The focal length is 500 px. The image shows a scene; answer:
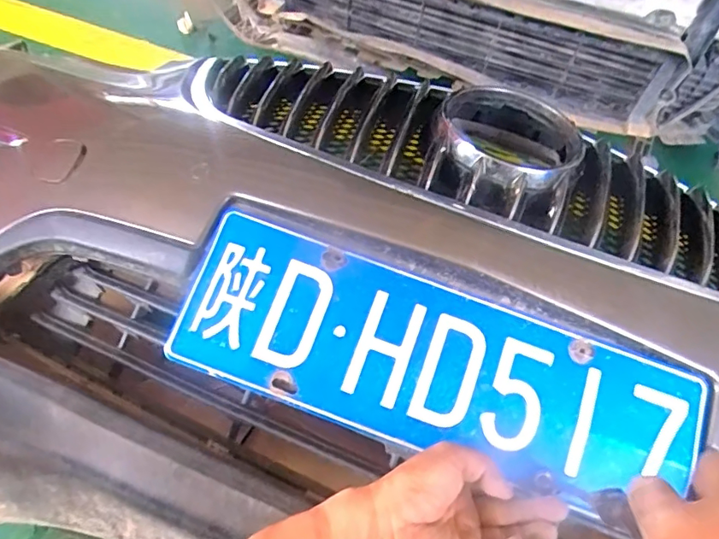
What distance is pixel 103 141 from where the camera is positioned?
0.632m

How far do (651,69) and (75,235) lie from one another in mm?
888

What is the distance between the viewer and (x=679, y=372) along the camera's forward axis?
1.343 feet

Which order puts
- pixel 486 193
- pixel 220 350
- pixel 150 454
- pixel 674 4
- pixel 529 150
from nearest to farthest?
pixel 150 454, pixel 220 350, pixel 486 193, pixel 529 150, pixel 674 4

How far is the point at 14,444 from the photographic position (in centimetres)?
37.0

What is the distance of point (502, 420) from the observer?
15.67 inches

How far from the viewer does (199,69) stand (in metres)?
0.638

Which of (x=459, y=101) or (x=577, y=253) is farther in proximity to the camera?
(x=459, y=101)

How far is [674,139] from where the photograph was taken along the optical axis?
103.5 cm

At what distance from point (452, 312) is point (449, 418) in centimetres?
8.7

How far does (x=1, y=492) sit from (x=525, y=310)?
0.447m

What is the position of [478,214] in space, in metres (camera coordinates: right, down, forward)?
(0.108, -0.049, 0.447)

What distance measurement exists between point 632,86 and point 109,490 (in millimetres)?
966

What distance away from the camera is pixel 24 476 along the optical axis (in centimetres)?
37.8

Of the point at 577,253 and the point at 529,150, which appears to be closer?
the point at 577,253

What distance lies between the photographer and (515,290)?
16.11 inches

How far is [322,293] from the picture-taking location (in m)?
0.421

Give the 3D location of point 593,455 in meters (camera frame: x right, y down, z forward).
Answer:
(0.186, 0.148, 0.389)

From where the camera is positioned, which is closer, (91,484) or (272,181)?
(91,484)

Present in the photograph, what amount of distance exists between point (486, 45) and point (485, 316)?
2.205 feet

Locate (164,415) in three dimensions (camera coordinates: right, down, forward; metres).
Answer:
(-0.178, 0.134, 0.457)

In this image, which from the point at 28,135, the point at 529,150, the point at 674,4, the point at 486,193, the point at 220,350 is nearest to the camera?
the point at 220,350

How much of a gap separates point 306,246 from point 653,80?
71.1 cm
